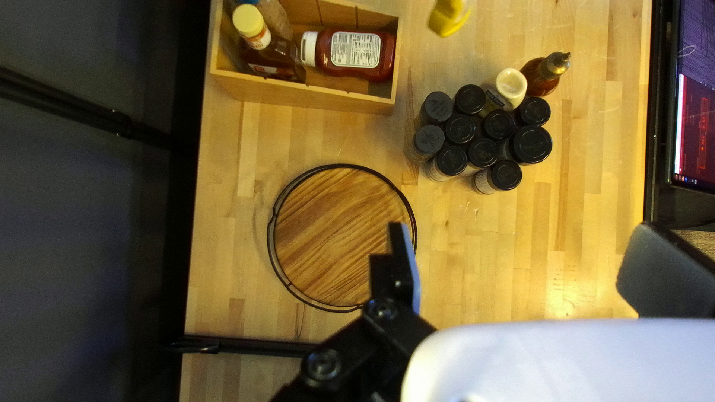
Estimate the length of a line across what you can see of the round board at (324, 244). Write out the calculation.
Actual size ≈ 24.3 cm
Endpoints: (288, 288), (383, 177)
Apparent size = sqrt((383 - 288)^2 + (288 - 177)^2) = 146 px
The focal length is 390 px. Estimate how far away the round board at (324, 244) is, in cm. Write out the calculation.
Distance from the camera = focal length * actual size / apparent size = 390 * 24.3 / 146 = 64.9 cm
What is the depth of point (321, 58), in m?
0.623
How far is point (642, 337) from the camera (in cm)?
7.7
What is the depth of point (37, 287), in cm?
55.2
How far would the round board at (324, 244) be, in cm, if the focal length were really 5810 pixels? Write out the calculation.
Distance from the camera = focal length * actual size / apparent size = 5810 * 24.3 / 146 = 967.0 cm
